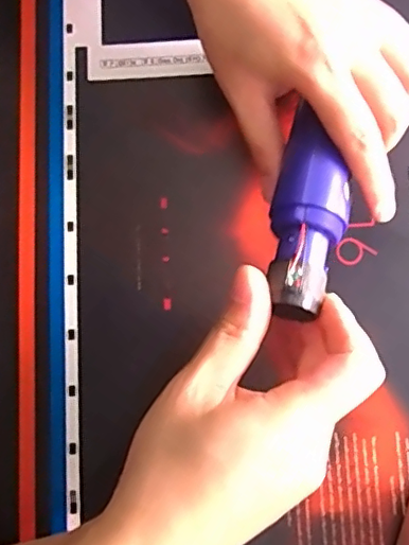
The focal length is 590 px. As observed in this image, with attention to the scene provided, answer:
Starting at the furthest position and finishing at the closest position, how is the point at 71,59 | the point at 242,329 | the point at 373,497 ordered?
the point at 71,59 → the point at 373,497 → the point at 242,329

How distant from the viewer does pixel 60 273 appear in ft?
1.214

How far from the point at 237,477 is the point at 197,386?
4.3cm

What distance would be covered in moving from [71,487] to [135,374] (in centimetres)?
7.2

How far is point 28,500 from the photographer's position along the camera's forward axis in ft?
1.178

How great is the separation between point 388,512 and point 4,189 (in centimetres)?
30.0

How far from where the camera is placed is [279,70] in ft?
0.927

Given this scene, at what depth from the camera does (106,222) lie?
0.371 meters

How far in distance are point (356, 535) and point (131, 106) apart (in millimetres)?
289

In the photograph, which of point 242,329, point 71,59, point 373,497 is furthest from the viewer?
point 71,59

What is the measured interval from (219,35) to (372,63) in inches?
3.12

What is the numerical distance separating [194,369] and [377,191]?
127 mm

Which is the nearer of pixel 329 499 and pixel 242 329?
pixel 242 329

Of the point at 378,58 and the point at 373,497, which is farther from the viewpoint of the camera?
the point at 373,497

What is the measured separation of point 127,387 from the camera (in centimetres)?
36.2

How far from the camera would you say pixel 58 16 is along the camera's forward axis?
383 mm

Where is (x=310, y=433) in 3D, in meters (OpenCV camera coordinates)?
(0.045, 0.066, 0.249)

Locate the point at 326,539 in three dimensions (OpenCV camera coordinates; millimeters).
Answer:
(70, 150, 342)

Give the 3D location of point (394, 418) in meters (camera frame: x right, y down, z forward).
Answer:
(0.111, 0.084, 0.343)

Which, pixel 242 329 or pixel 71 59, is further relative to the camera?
pixel 71 59

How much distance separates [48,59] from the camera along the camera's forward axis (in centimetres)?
38.2

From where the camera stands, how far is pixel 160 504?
255 millimetres

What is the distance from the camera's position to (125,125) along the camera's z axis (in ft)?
1.229
